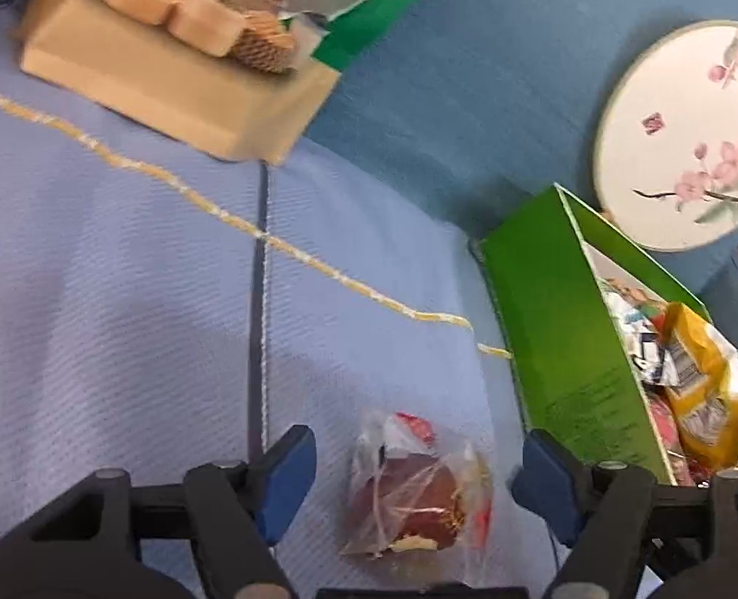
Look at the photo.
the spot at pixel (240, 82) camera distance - 20.0 cm
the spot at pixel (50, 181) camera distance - 15.3 cm
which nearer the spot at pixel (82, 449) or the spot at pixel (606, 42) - the spot at pixel (82, 449)
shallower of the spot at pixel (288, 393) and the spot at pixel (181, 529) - the spot at pixel (181, 529)
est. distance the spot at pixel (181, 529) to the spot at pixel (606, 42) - 34.3 cm
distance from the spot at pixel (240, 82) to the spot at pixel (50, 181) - 8.5 cm
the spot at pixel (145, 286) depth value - 16.3 cm
